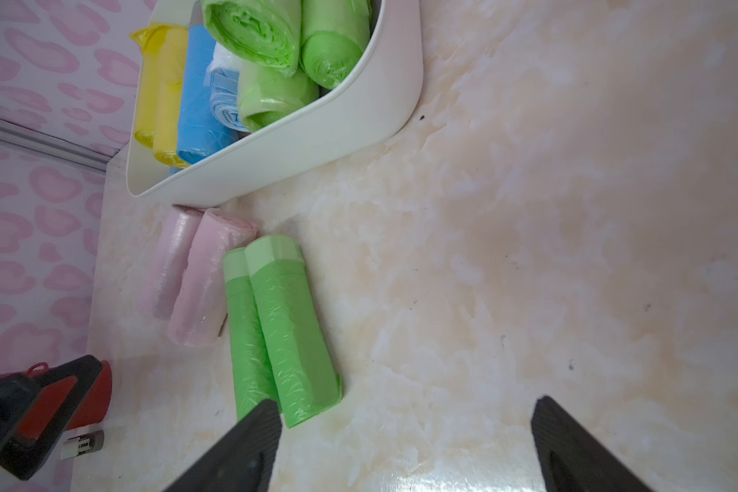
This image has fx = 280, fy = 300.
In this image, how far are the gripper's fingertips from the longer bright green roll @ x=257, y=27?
8.6 in

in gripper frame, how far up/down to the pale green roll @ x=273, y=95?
Up 3.6 in

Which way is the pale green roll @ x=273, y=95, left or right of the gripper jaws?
Left

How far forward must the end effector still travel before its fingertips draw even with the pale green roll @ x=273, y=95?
6.2 in

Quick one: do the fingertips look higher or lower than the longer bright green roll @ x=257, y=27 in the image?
Lower

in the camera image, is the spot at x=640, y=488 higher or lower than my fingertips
Lower

